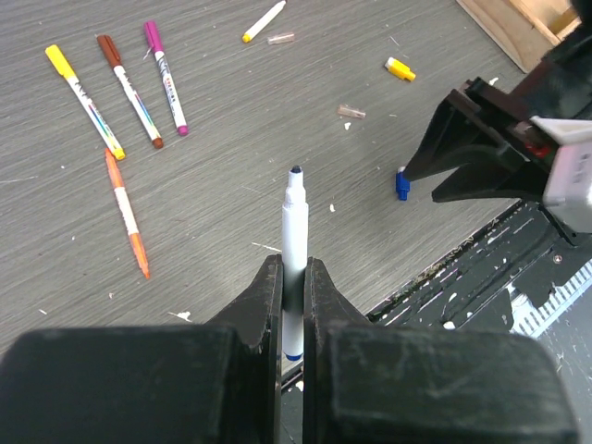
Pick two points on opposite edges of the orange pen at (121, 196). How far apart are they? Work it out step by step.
Actual size ≈ 13.6 cm
Endpoints: (106, 149), (147, 277)
Apparent size = √((147 − 106)² + (277 − 149)²) = 134 px
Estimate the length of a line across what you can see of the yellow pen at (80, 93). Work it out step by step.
Actual size ≈ 14.0 cm
Endpoints: (49, 46), (123, 157)
Apparent size = √((123 − 49)² + (157 − 46)²) = 133 px
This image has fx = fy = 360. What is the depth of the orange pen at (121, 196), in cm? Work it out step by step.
Depth = focal length × actual size ÷ apparent size = 360 × 13.6 ÷ 134 = 36.5 cm
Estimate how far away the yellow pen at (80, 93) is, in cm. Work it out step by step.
Depth = focal length × actual size ÷ apparent size = 360 × 14.0 ÷ 133 = 37.9 cm
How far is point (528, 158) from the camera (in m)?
0.241
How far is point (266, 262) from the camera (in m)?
0.136
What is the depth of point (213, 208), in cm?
37.4
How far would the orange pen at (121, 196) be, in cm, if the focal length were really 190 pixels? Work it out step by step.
Depth = focal length × actual size ÷ apparent size = 190 × 13.6 ÷ 134 = 19.3 cm
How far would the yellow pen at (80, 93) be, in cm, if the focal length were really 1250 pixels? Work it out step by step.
Depth = focal length × actual size ÷ apparent size = 1250 × 14.0 ÷ 133 = 131.6 cm
